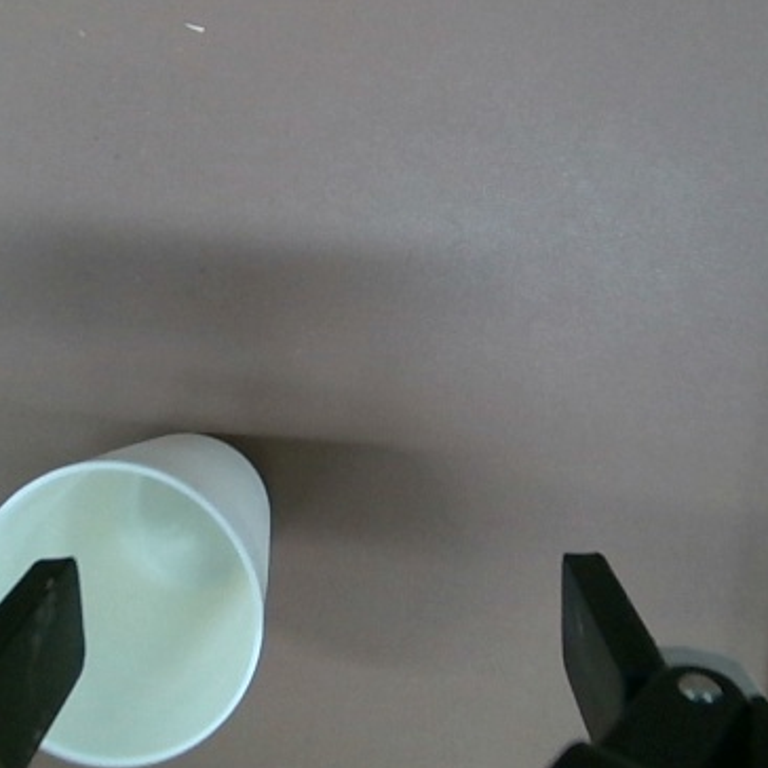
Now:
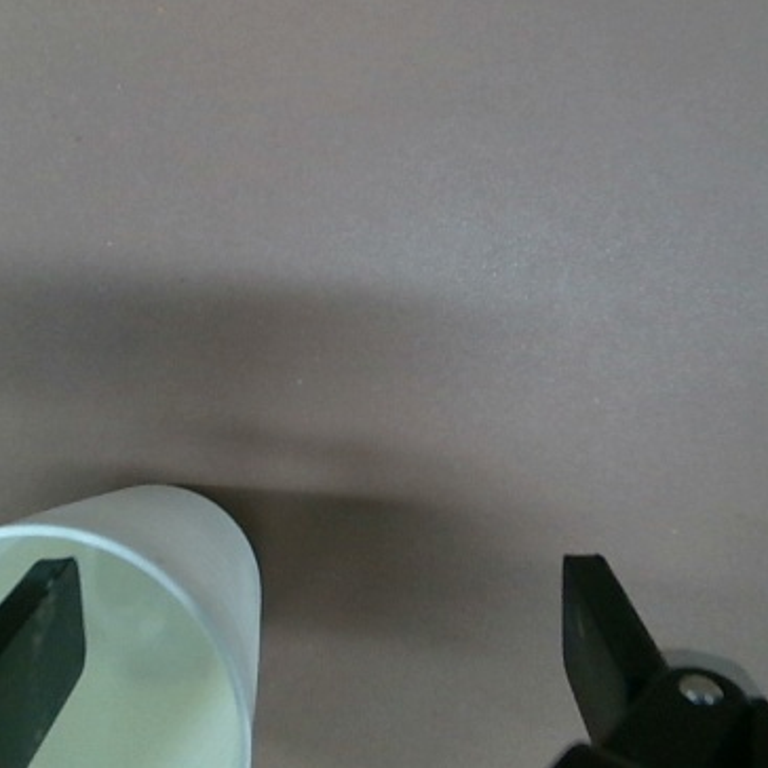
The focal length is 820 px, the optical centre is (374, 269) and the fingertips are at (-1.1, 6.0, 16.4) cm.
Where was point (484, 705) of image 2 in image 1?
[450, 604]
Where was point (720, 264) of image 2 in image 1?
[638, 253]
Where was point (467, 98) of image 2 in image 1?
[432, 119]
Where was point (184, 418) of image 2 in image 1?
[208, 377]
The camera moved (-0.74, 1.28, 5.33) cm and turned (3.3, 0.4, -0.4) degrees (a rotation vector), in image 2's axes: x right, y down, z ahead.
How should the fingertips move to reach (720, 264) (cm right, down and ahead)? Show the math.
In image 1: (638, 253)
Lens distortion: small
With the camera's turn undone = (638, 253) rotated by (-3.3, -0.4, 0.4) degrees = (632, 302)
Disparity in x = 632 - 720 = -88 px
Pixels from centre = 632 - 374 = 258 px
Depth = (focal length * move right - pixels from centre * move ahead) / disparity = (820 * (-0.74) - 258 * 5.33) / (-88) = (-606.8 - 1375.14) / (-88) = -1981.94 / (-88) = 22.5 cm
Right of the camera = (x - centre x) * depth / focal length = (720 - 374) * 22.5 / 820 = 9.5 cm
Down from the camera = (y - centre y) * depth / focal length = (264 - 269) * 22.5 / 820 = -0.1 cm
From the fingertips = (right, down, depth) - fingertips = (9.5, -0.1, 22.5) - (-1.1, 6.0, 16.4) = (10.6, -6.1, 6.1) cm
Is that point where the fingertips would close? no
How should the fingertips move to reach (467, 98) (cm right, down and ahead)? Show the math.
In image 1: (432, 119)
Lens distortion: small
With the camera's turn undone = (432, 119) rotated by (-3.3, -0.4, 0.4) degrees = (427, 168)
Disparity in y = 168 - 98 = 70 px
Pixels from centre = 168 - 269 = -101 px
Depth = (focal length * move down - pixels from centre * move ahead) / disparity = (820 * 1.28 - (-101) * 5.33) / 70 = (1049.6 - (-538.33)) / 70 = 1587.93 / 70 = 22.7 cm
Right of the camera = (x - centre x) * depth / focal length = (467 - 374) * 22.7 / 820 = 2.6 cm
Down from the camera = (y - centre y) * depth / focal length = (98 - 269) * 22.7 / 820 = -4.7 cm
From the fingertips = (right, down, depth) - fingertips = (2.6, -4.7, 22.7) - (-1.1, 6.0, 16.4) = (3.7, -10.7, 6.3) cm
Is that point where the fingertips would close? no
